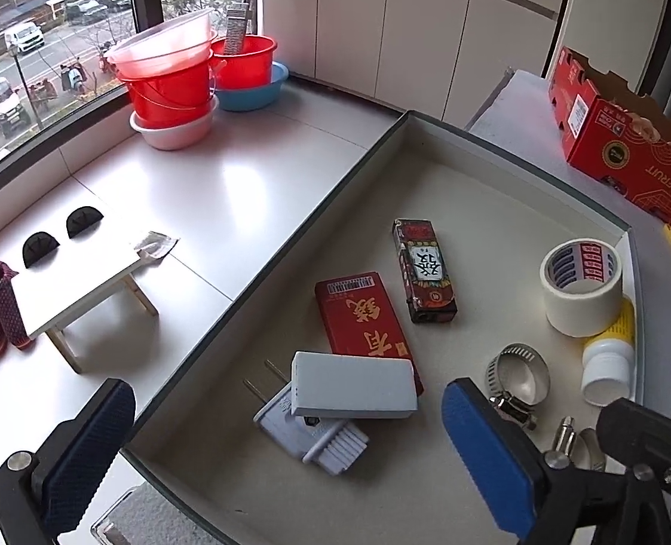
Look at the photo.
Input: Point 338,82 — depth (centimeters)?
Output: 137.5 cm
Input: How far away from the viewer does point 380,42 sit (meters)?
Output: 1.147 m
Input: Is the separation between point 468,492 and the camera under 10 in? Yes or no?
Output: Yes
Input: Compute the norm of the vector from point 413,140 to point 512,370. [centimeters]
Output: 18.8 cm
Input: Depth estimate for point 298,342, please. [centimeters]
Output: 17.3 cm
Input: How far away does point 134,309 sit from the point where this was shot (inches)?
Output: 30.2 in
